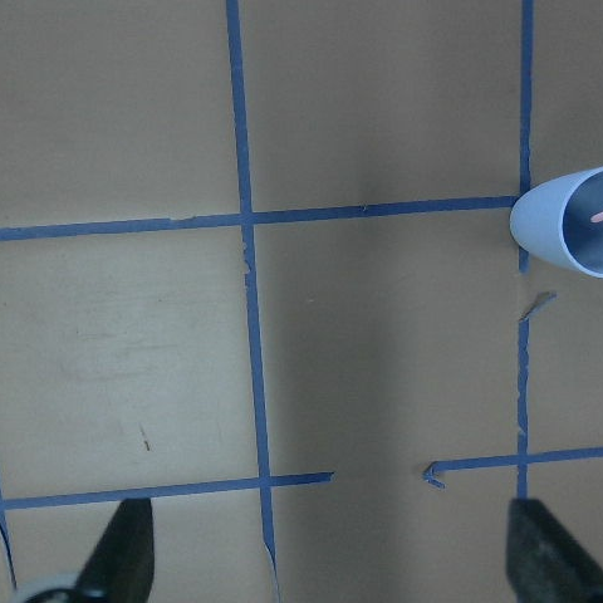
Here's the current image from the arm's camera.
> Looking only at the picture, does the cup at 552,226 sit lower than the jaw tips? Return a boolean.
false
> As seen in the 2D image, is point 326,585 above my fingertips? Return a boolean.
false
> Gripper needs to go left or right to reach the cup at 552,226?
right
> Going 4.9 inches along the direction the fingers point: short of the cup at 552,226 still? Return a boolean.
true
